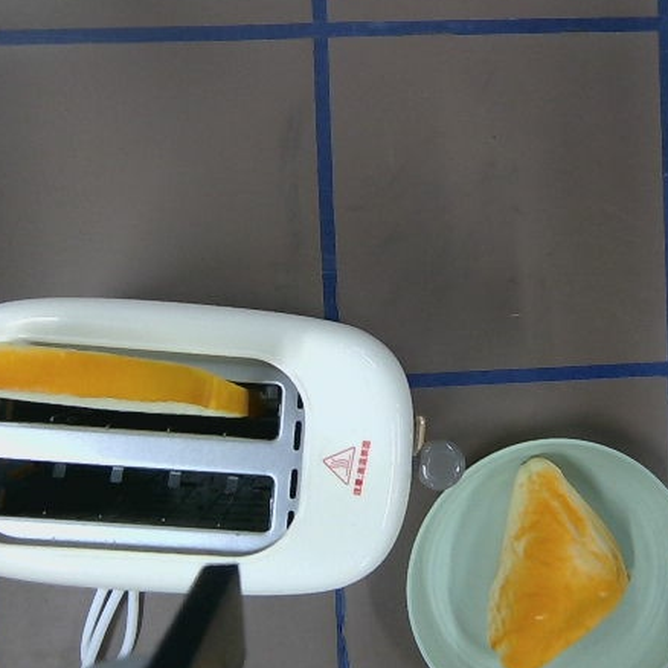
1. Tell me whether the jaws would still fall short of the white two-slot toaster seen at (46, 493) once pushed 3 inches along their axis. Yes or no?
yes
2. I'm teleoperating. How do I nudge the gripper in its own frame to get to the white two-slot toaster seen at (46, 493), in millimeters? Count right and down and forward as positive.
(-187, 45, 186)
